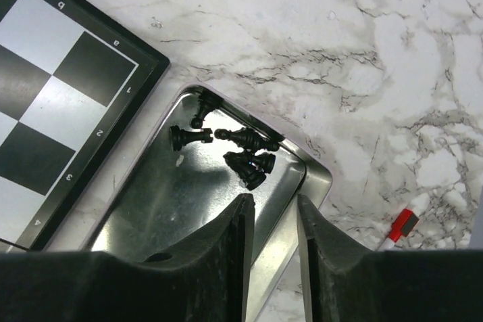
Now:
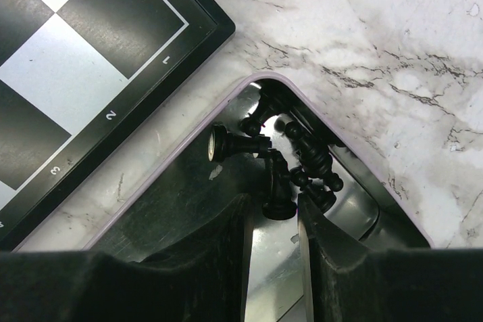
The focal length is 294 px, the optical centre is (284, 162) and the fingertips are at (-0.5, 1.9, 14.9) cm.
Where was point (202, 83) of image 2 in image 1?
[157, 101]
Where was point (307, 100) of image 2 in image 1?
[227, 98]
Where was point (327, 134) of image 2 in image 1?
[251, 118]
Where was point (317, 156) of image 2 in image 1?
[248, 136]
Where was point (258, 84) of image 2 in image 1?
[194, 93]
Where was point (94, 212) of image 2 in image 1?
[99, 207]
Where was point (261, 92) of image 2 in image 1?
[198, 99]
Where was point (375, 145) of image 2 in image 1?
[289, 119]
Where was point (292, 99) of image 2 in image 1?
[218, 98]
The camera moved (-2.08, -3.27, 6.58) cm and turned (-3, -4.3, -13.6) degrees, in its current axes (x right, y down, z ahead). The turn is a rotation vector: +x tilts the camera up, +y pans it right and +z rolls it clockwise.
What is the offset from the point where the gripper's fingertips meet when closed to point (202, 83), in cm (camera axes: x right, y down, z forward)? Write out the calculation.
Same point in image 1: (157, 101)
Lens distortion: small
Without the rotation = (157, 101) rotated by (3, 4.3, 13.6) degrees = (200, 61)
Shift in y = 61 - 83 = -22 px
Pixels from centre = 61 - 162 = -101 px
Depth = (focal length * move down - pixels from centre * move ahead) / shift = (294 * (-3.27) - (-101) * 6.58) / (-22) = (-961.38 - (-664.58)) / (-22) = -296.8 / (-22) = 13.5 cm
Right of the camera = (x - centre x) * depth / focal length = (202 - 284) * 13.5 / 294 = -3.8 cm
Down from the camera = (y - centre y) * depth / focal length = (83 - 162) * 13.5 / 294 = -3.6 cm
From the fingertips = (right, down, depth) - fingertips = (-3.8, -3.6, 13.5) - (-0.5, 1.9, 14.9) = (-3.3, -5.5, -1.4) cm
Is that point where the fingertips would close? no
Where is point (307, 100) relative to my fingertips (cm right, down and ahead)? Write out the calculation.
Same point in image 1: (227, 98)
Lens distortion: small
Without the rotation = (227, 98) rotated by (3, 4.3, 13.6) degrees = (267, 73)
Shift in x = 267 - 307 = -40 px
Pixels from centre = 267 - 284 = -17 px
Depth = (focal length * move right - pixels from centre * move ahead) / shift = (294 * (-2.08) - (-17) * 6.58) / (-40) = (-611.52 - (-111.86)) / (-40) = -499.66 / (-40) = 12.5 cm
Right of the camera = (x - centre x) * depth / focal length = (307 - 284) * 12.5 / 294 = 1.0 cm
Down from the camera = (y - centre y) * depth / focal length = (100 - 162) * 12.5 / 294 = -2.6 cm
From the fingertips = (right, down, depth) - fingertips = (1.0, -2.6, 12.5) - (-0.5, 1.9, 14.9) = (1.5, -4.5, -2.4) cm
Is that point where the fingertips would close? no
